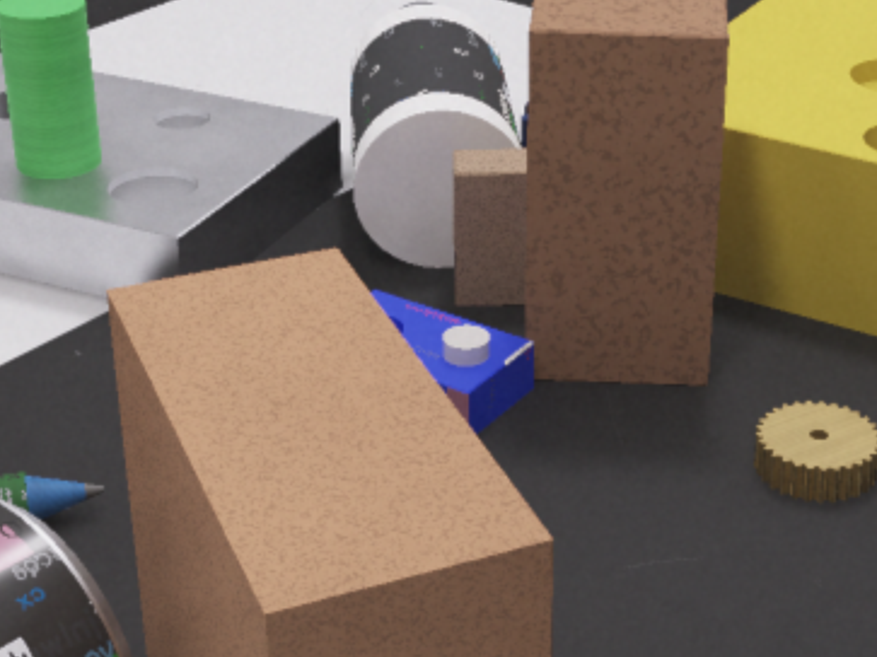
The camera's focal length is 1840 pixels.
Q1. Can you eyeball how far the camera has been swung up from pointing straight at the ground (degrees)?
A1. 60 degrees.

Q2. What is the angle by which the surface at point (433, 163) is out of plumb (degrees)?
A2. 0 degrees.

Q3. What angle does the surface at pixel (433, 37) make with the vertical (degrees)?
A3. 87 degrees.

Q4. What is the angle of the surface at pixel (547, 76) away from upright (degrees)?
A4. 0 degrees.

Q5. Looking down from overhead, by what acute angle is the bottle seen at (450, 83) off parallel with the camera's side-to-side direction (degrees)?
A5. 87 degrees.

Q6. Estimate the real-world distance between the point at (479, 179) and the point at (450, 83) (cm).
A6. 6 centimeters.

